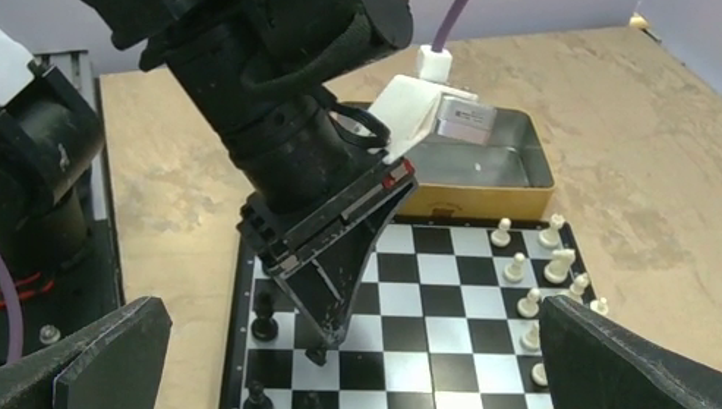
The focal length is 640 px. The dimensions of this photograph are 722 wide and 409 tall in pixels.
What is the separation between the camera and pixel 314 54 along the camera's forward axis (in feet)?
0.939

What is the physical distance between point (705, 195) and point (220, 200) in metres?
0.473

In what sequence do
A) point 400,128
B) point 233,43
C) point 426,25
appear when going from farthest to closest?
1. point 426,25
2. point 400,128
3. point 233,43

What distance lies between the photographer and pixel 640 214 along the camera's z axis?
601mm

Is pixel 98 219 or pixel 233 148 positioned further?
pixel 98 219

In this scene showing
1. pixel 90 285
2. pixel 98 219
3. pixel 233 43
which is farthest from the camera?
pixel 98 219

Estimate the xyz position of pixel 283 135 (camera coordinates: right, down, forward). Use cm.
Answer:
(-4.0, -3.5, 32.6)

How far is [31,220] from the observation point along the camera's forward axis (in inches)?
16.48

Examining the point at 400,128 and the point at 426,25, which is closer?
the point at 400,128

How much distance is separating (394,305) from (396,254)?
0.174ft

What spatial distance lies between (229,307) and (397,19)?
0.904ft

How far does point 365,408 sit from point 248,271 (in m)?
0.142

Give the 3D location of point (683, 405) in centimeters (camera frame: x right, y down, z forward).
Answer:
(4.3, 2.7, 8.3)

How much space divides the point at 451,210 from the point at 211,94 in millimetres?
285

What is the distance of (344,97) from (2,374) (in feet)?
2.011

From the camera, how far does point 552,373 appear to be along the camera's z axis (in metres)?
0.140

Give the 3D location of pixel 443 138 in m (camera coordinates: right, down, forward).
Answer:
(0.082, -0.065, 0.644)

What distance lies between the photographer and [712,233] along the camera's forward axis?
0.593 meters

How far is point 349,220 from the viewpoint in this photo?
1.167 feet

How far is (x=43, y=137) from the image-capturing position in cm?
39.3

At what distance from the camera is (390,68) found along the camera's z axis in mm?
744

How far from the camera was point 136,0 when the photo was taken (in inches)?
10.70

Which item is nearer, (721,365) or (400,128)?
(400,128)
